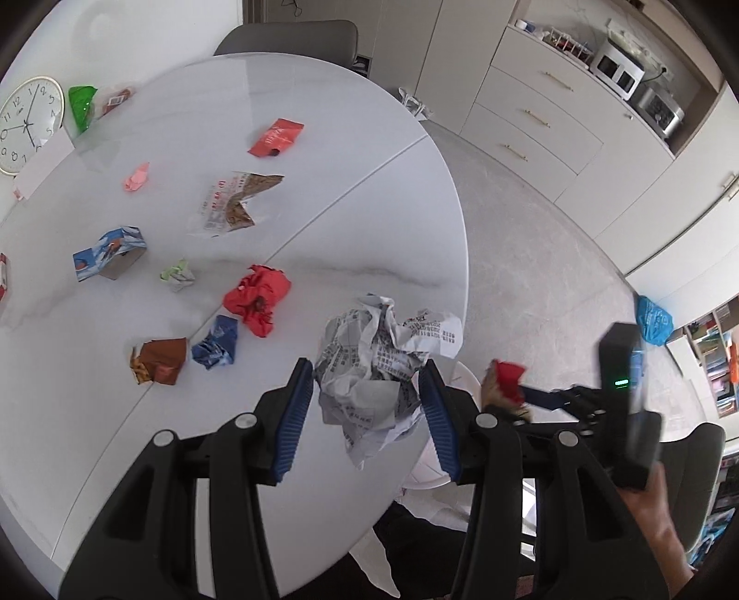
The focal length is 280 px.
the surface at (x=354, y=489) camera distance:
21.2 centimetres
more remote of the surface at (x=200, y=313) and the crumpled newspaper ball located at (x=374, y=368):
the surface at (x=200, y=313)
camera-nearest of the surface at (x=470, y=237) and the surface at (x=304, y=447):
the surface at (x=304, y=447)
